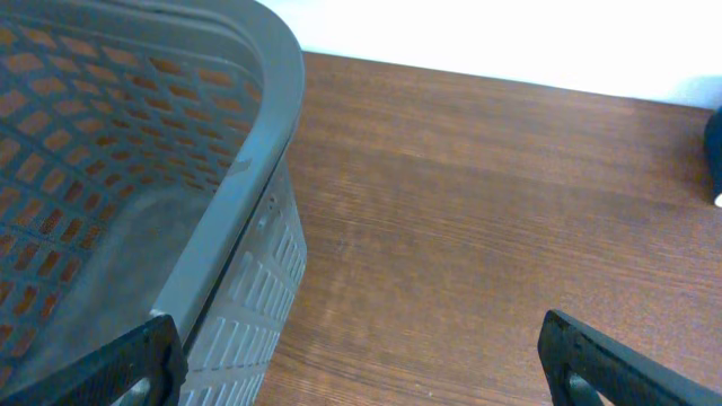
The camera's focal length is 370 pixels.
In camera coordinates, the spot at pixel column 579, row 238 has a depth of 16.2 inches.
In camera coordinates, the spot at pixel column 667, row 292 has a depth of 15.0 inches.
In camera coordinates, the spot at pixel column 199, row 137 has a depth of 12.5 inches.
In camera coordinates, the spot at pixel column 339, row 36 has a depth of 21.0 inches.
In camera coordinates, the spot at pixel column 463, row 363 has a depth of 14.5 inches.
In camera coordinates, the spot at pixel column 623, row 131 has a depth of 18.3 inches.
